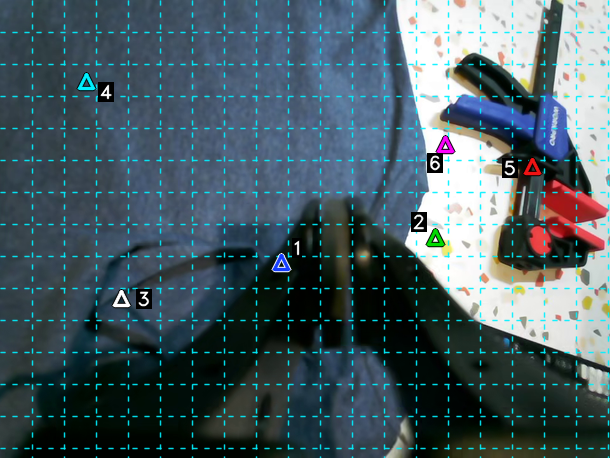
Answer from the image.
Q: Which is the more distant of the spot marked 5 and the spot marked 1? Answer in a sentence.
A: Comparing the spot marked 5 with the spot marked 1, the object at greater depth is the spot marked 5.
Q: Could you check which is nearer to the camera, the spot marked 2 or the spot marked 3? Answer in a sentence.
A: Between the spot marked 2 and the spot marked 3, the one that comes first in depth is the spot marked 3.
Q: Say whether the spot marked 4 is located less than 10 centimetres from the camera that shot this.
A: no
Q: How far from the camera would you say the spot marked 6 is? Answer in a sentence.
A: The estimated depth of the spot marked 6 from the camera is 27.6 centimetres.
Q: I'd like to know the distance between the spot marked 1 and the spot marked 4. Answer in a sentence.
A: A string stretched from the spot marked 1 to the spot marked 4 would measure 18.3 centimetres.
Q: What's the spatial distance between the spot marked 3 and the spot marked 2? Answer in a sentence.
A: Going straight from the spot marked 3 to the spot marked 2 covers 20.5 centimetres.
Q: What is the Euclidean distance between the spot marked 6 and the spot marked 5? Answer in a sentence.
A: The real-world distance between the spot marked 6 and the spot marked 5 is approximately 8.2 centimetres.
